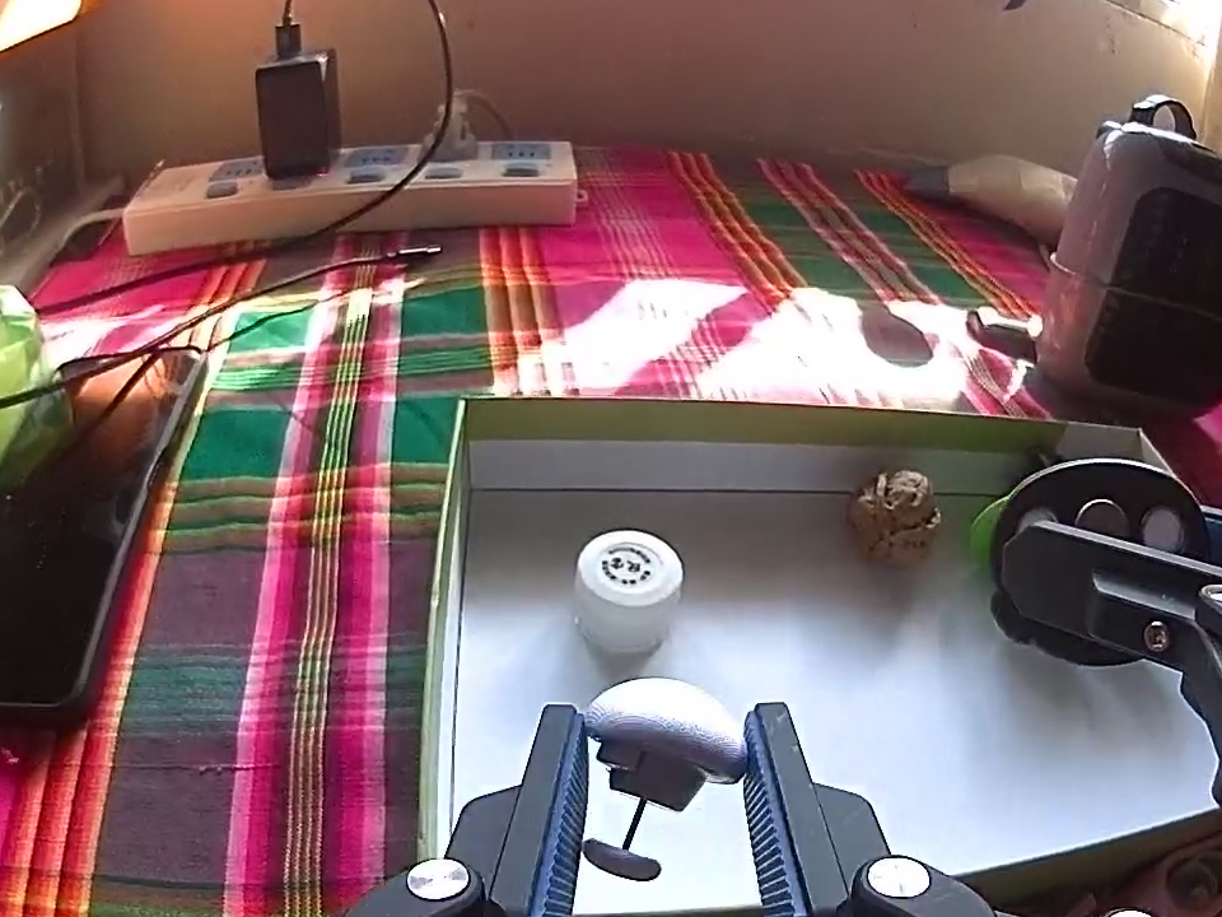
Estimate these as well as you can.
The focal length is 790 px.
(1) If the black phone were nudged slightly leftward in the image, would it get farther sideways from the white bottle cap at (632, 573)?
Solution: Yes.
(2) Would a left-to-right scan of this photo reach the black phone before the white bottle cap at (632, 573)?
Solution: Yes.
